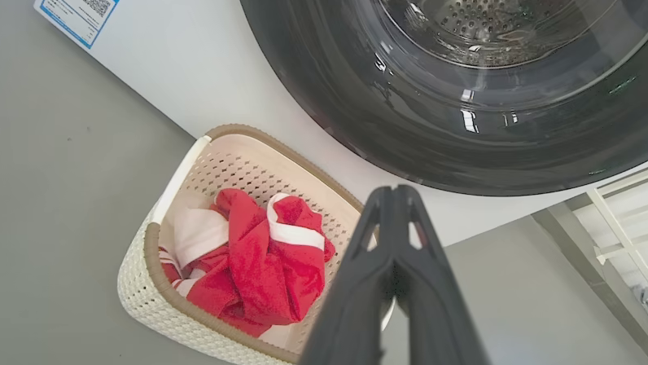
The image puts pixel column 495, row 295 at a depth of 0.980 m.
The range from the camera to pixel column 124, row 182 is 0.505 m.
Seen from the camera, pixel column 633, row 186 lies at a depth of 1.233 m.
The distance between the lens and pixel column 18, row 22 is 0.490 m.
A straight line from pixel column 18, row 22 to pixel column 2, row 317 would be 0.325 m long.
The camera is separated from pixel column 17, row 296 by 0.406 m.
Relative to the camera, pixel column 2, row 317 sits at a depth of 0.393 m.
